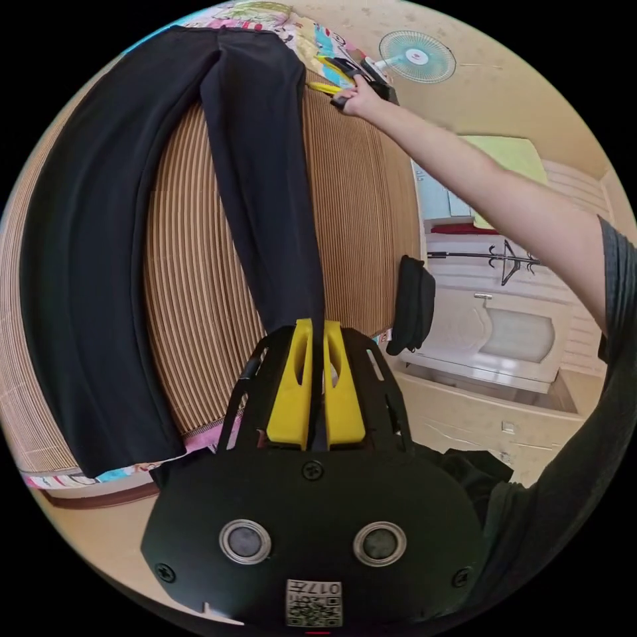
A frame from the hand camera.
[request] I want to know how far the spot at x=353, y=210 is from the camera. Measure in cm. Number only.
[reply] 33.0
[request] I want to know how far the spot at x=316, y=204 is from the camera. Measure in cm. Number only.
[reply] 27.5
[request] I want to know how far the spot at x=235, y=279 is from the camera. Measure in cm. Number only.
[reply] 20.7
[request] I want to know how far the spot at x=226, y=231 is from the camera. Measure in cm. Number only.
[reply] 18.7
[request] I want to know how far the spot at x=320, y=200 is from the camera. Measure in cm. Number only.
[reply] 27.6
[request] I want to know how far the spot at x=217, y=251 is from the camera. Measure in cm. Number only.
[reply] 18.9
